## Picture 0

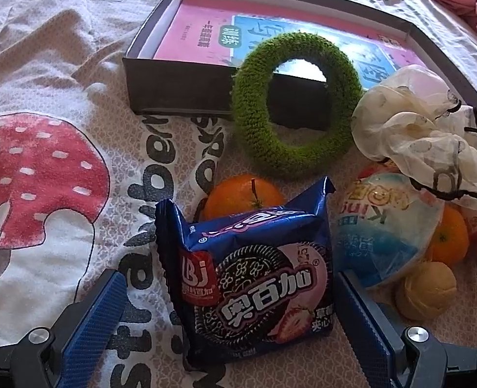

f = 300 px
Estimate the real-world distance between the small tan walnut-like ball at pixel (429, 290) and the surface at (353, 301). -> 5.6 cm.
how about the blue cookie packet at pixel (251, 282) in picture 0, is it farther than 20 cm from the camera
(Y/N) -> N.
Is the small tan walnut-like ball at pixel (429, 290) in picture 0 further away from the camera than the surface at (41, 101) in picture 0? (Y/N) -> N.
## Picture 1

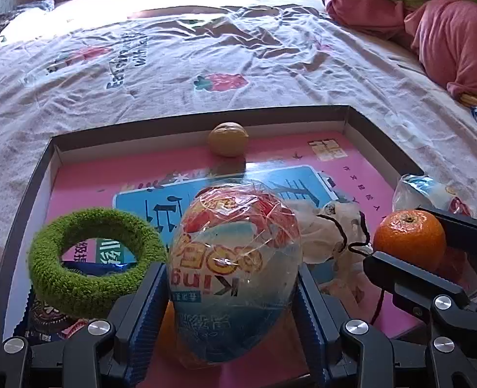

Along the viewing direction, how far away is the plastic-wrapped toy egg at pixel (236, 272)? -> 9.5 cm.
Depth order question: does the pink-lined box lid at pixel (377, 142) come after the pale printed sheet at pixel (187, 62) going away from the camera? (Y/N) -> N.
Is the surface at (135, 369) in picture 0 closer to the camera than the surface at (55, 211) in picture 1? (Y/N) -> Y.
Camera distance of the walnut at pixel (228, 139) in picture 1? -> 25.5 cm.
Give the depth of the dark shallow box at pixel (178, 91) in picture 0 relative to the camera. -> 16.9 cm.
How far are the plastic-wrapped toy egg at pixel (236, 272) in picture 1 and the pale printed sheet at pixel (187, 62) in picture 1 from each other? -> 41.2 cm.
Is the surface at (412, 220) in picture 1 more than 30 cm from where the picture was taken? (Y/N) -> N.
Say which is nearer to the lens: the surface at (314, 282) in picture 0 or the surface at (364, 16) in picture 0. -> The surface at (314, 282) in picture 0.
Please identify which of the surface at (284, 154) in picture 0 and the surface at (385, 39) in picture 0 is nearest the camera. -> The surface at (284, 154) in picture 0.
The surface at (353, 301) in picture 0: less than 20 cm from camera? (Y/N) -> Y.
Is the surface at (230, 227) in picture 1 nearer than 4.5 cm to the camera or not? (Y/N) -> N.
